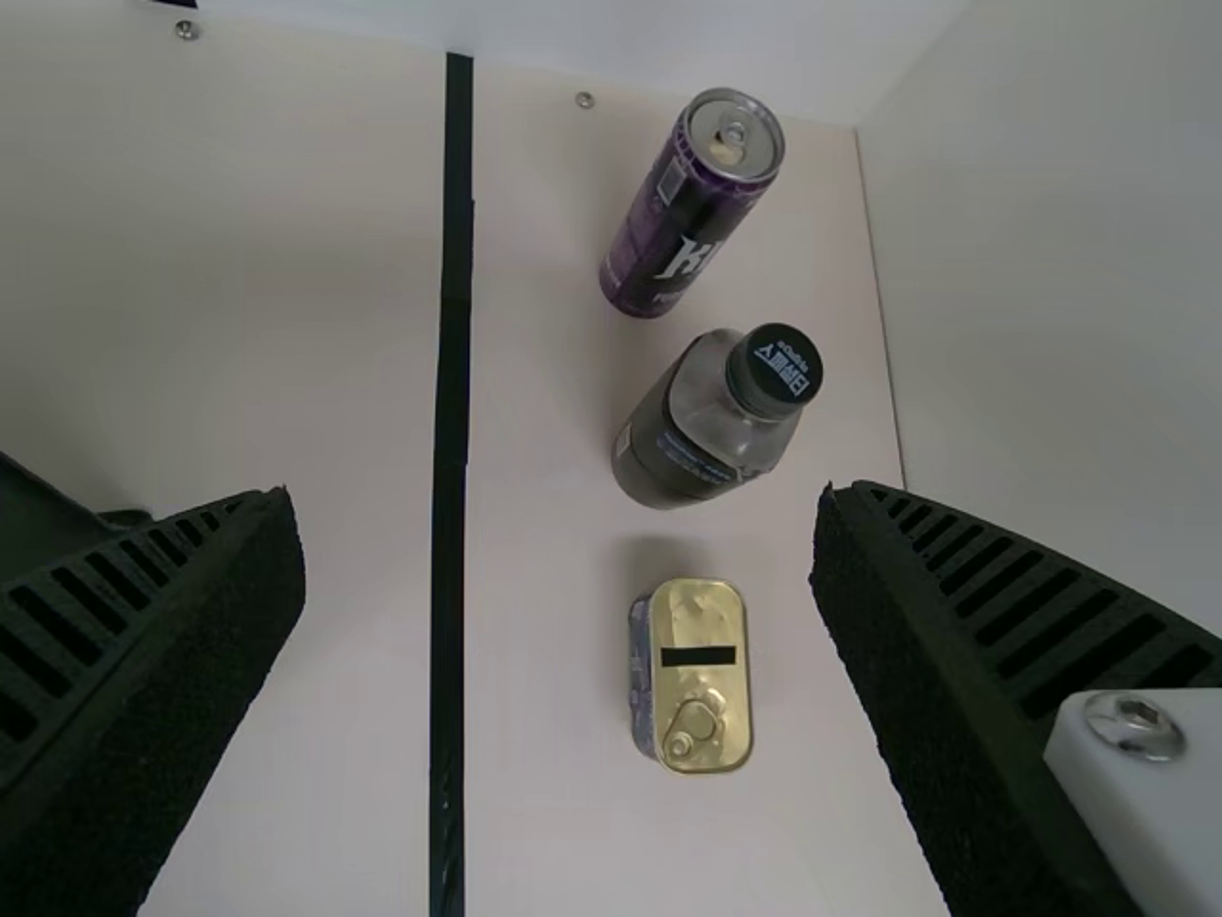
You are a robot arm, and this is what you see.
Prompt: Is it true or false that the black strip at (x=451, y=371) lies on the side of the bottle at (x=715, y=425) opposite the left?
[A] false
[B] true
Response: A

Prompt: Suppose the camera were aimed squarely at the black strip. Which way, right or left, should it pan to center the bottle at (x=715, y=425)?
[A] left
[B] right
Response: B

